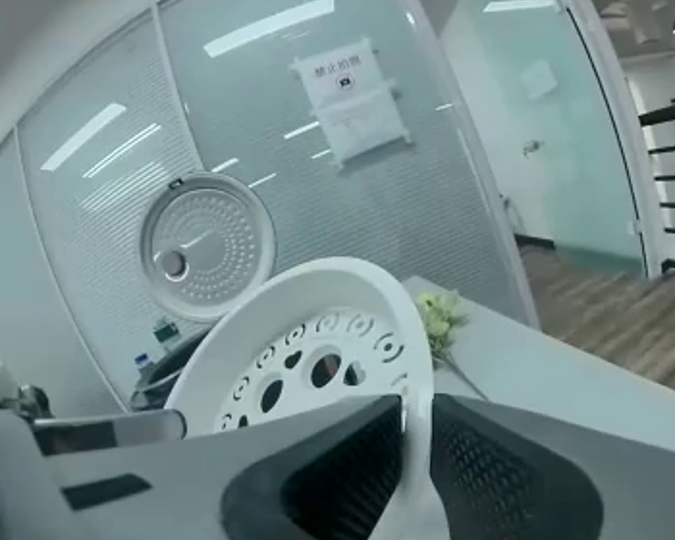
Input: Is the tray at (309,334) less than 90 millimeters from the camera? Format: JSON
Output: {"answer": false}
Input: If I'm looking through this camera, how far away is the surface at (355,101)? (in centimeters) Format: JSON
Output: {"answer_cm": 110.0}
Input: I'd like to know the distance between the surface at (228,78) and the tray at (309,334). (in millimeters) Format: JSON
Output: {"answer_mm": 1338}
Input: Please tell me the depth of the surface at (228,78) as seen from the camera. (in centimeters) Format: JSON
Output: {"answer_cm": 112.4}
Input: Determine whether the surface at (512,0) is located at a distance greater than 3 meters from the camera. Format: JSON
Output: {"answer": false}
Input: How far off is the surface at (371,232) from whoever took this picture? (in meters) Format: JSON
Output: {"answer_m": 1.216}
